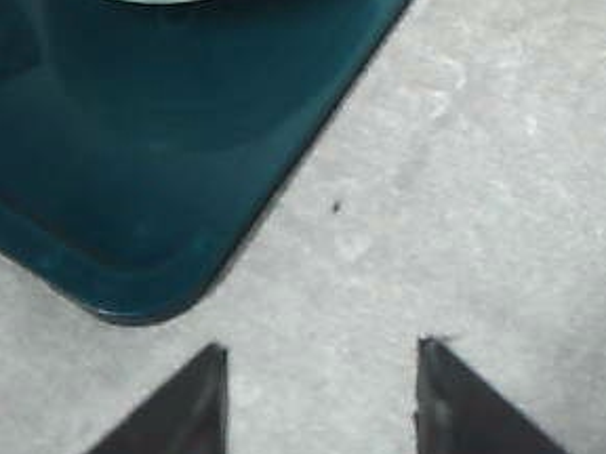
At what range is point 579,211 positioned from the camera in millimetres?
274

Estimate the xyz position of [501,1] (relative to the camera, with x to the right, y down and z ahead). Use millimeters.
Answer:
(65, -73, 303)

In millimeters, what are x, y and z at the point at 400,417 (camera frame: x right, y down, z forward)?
(26, 50, 257)

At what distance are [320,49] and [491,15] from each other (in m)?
0.057

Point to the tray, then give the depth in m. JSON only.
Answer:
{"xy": [156, 108], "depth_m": 0.293}

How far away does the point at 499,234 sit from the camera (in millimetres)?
273

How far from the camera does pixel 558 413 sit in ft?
0.831

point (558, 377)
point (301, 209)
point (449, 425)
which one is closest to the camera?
point (449, 425)

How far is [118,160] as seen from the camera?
0.287 m

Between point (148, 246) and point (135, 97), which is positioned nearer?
point (148, 246)

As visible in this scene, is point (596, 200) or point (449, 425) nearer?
point (449, 425)

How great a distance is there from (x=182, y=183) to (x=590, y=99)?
4.97 inches

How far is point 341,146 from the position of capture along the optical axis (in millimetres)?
288

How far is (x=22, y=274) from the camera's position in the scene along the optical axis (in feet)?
0.918

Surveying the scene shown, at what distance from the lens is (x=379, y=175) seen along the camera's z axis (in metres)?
0.283

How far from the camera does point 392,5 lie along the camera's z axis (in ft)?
0.977

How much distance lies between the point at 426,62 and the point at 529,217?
0.060 metres

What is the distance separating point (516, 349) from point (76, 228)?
129 mm
